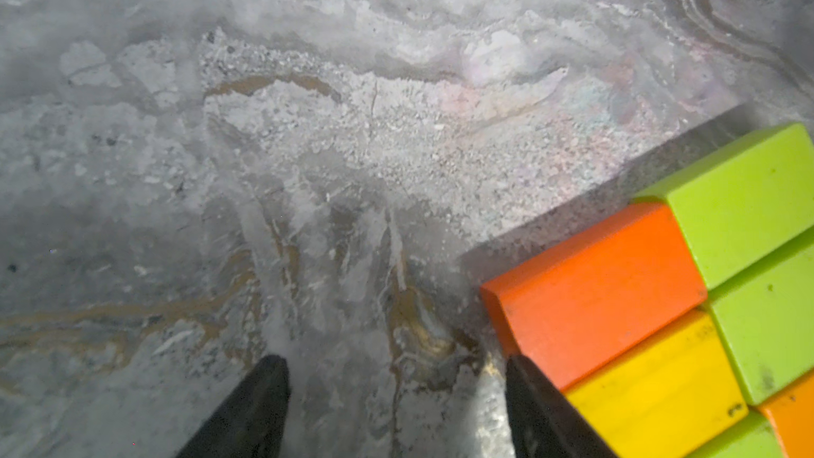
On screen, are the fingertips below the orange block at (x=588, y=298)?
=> Yes.
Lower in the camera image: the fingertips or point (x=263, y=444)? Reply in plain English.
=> In the camera image, point (x=263, y=444) appears lower than the fingertips.
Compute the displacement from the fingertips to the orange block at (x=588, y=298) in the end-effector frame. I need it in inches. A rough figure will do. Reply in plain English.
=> 2 inches right, 1 inch up and 0 inches forward.
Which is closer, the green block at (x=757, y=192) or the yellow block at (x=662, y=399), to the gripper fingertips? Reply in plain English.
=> The yellow block sits closer.
